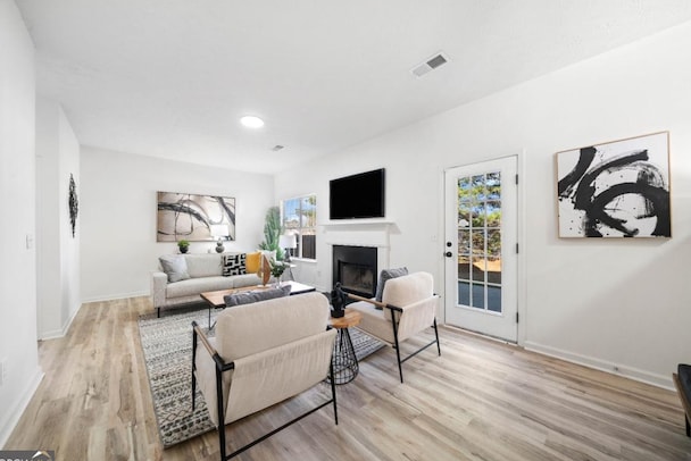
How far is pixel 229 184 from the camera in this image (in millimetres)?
6254

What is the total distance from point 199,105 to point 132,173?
119 inches

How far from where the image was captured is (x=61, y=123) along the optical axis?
10.7 ft

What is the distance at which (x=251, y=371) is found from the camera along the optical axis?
4.41ft

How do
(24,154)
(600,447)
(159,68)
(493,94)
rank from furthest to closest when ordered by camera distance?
(493,94), (159,68), (24,154), (600,447)

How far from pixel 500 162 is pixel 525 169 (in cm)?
26

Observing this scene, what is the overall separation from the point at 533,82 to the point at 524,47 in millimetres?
604

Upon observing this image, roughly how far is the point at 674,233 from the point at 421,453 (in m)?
2.49

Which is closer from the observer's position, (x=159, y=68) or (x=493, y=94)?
(x=159, y=68)

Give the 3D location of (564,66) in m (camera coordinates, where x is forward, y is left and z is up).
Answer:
(2.52, -2.03, 1.52)

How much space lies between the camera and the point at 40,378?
2.16m

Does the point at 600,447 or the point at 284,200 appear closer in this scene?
the point at 600,447

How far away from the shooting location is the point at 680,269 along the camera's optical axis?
80.7 inches

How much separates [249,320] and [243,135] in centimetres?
361

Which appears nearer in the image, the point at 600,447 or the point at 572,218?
the point at 600,447

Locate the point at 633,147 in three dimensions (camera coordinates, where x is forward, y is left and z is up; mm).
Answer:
(2217, -2354, 681)

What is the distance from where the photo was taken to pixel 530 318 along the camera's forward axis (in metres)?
2.75

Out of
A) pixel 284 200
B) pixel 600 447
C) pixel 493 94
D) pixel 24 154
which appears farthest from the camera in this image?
pixel 284 200

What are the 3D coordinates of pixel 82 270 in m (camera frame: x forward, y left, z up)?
(4.63, 4.50, -0.69)

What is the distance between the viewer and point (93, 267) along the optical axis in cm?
473

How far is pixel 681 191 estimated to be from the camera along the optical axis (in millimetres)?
2046

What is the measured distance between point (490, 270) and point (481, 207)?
0.73m

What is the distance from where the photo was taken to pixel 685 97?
2047 millimetres
